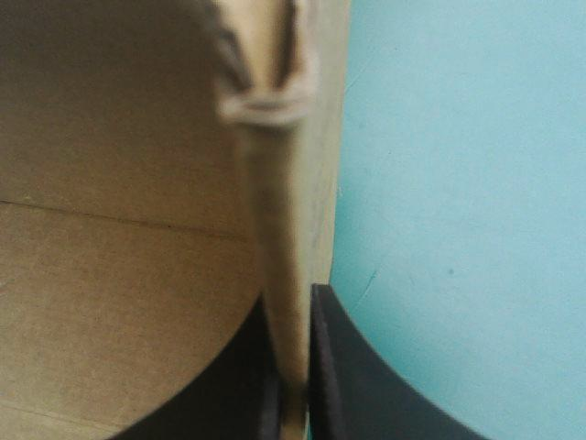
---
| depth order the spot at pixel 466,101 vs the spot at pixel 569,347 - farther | the spot at pixel 466,101 |
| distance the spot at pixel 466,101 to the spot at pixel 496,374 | 13 cm |
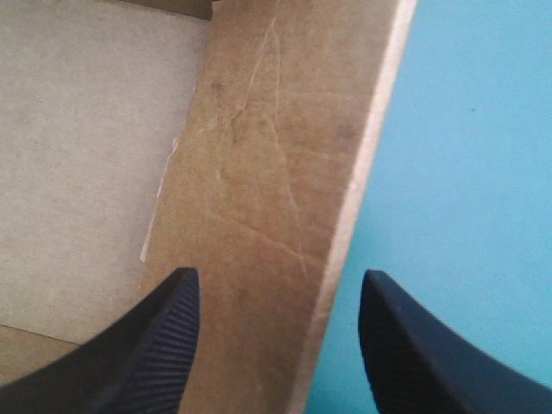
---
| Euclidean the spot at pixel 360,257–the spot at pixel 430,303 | 4 cm |
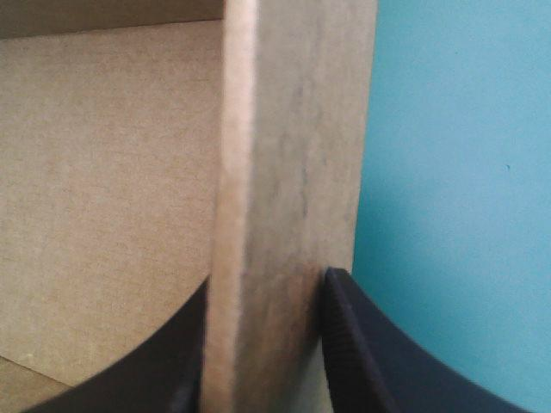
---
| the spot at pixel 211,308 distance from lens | 7 cm |
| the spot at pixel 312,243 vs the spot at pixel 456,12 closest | the spot at pixel 312,243 |
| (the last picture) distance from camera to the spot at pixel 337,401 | 10 cm |
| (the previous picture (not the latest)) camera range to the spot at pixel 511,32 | 21 cm |
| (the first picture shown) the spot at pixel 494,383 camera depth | 21 cm |
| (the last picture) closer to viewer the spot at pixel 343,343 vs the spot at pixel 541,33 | the spot at pixel 343,343 |
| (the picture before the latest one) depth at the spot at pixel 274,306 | 11 cm |
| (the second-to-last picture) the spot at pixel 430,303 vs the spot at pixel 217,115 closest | the spot at pixel 217,115 |
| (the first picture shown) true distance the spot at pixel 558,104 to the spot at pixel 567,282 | 9 cm |
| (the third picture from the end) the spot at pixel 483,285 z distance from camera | 22 cm |
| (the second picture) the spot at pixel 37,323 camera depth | 23 cm |
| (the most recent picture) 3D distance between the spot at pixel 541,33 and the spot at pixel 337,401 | 31 cm |
